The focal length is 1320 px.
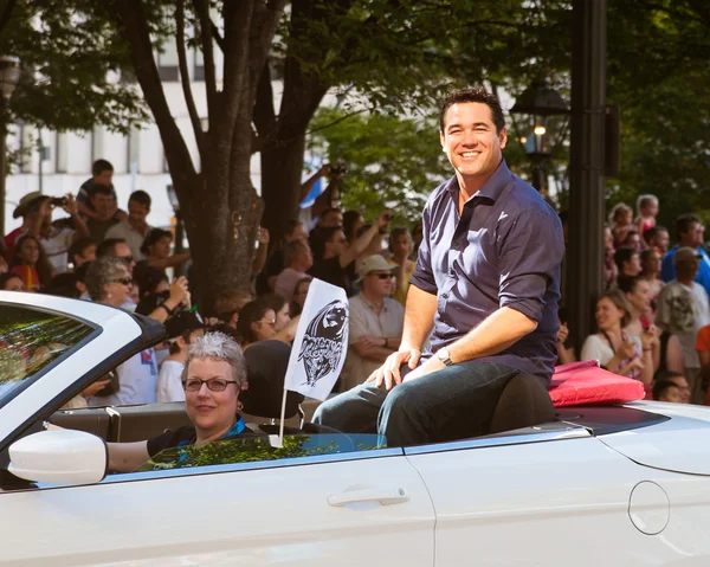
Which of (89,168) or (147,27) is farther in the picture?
(89,168)

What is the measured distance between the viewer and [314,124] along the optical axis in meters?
28.7

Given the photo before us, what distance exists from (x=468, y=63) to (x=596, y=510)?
1108 cm

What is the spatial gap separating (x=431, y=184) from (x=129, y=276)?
1884cm

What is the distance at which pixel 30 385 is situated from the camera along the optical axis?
3412 mm

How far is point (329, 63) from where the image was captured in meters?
10.5

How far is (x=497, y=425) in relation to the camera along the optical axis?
4086mm

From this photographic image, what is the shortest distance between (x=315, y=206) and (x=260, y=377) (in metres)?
9.54

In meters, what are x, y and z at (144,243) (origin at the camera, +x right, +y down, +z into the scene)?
(-1.70, -0.32, 10.64)

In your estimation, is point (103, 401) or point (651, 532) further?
point (103, 401)

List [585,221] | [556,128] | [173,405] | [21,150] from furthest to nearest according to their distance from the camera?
1. [21,150]
2. [556,128]
3. [585,221]
4. [173,405]

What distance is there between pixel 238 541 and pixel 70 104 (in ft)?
52.7

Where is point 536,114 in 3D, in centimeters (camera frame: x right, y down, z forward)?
(174, -162, 1264)

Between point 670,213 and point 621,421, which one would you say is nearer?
point 621,421

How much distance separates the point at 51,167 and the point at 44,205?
159 feet

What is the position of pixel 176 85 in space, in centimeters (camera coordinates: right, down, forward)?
(-749, -831, 5544)

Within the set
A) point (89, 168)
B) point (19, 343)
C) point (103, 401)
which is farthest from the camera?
point (89, 168)

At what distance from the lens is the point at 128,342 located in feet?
11.6

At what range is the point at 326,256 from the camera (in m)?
11.5

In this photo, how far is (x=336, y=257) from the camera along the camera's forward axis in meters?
11.5

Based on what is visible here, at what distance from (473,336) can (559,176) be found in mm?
23917

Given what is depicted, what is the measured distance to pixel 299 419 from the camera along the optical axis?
181 inches

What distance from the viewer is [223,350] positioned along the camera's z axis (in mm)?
4398
